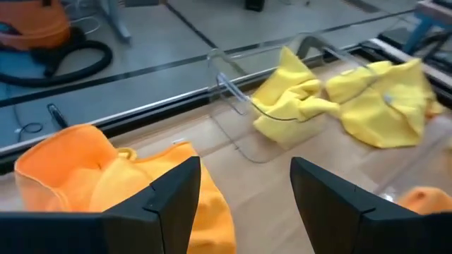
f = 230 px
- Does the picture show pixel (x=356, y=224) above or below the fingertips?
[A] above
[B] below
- B
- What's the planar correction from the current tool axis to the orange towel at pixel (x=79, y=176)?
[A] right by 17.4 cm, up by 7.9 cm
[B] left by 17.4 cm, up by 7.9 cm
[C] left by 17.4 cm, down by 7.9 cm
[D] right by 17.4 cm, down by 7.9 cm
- C
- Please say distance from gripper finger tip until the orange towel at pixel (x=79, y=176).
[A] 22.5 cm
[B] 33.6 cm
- A
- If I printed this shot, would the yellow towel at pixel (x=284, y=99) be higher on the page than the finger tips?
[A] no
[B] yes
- B
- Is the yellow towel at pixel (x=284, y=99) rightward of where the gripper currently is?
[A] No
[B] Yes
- B
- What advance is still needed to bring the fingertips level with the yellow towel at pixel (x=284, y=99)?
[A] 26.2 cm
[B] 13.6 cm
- A
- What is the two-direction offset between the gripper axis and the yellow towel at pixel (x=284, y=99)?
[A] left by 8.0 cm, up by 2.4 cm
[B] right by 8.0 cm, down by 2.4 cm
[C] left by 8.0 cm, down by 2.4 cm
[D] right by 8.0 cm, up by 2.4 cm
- B
